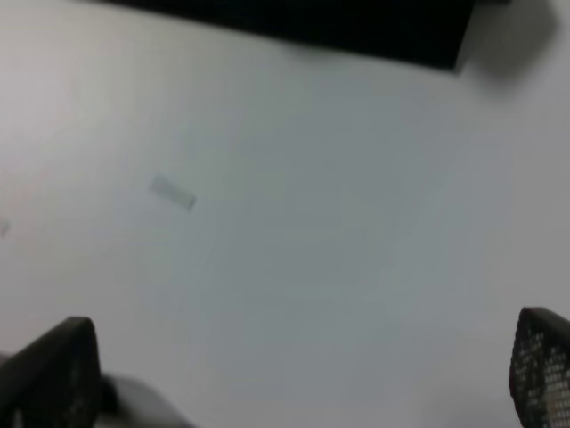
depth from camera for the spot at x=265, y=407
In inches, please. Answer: 13.7 inches
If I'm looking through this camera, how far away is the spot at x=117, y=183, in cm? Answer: 34.8 centimeters
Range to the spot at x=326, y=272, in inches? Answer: 13.6 inches
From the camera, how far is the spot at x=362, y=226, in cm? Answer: 34.3 centimeters
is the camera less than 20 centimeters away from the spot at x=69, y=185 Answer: no
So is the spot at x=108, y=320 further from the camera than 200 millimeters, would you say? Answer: yes
